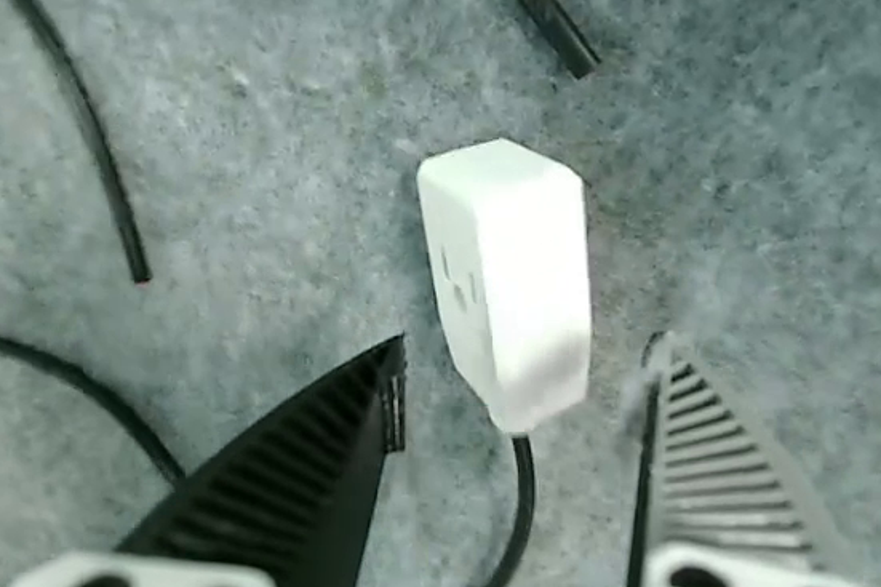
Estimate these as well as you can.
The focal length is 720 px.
Q: Tell me the actual length of the socket. (Unit: centimetres)
A: 5.4
Q: Please identify which of the bench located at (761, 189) and the socket is nearest the camera.
A: socket
Q: Calculate the distance from the socket located at (502, 269) to the bench. (Unit: centimetres)
A: 6.0
